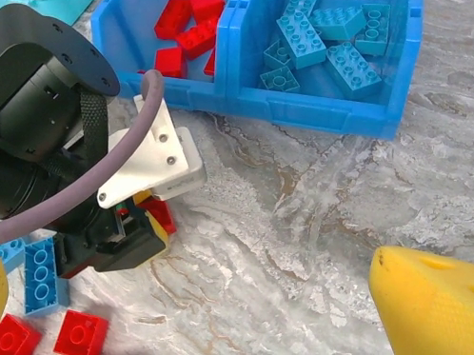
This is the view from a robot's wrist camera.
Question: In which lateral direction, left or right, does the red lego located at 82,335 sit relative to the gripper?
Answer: left

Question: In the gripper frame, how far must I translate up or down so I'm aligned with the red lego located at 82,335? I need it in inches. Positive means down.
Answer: +8.3

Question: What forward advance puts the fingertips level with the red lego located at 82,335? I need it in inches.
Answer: 5.1

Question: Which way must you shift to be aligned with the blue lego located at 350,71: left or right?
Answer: right

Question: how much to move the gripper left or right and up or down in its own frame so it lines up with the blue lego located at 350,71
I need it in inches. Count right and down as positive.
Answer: (+6.7, +1.5)

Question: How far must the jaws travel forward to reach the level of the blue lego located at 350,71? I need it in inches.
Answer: 11.7

